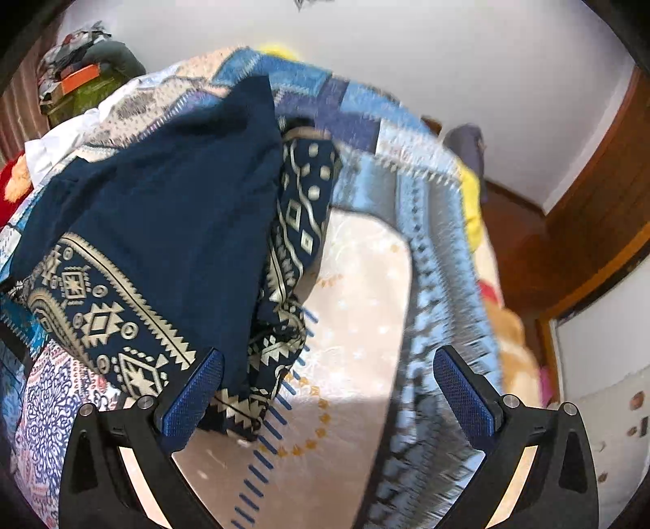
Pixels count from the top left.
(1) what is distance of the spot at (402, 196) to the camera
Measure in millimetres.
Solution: 256 millimetres
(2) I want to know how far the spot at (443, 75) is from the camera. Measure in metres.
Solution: 0.882 metres
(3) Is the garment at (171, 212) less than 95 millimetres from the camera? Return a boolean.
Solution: false
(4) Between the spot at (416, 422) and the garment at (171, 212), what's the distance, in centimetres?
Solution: 22.1 centimetres
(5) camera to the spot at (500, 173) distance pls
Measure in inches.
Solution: 51.6 inches
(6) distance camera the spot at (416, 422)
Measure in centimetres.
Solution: 12.6 centimetres
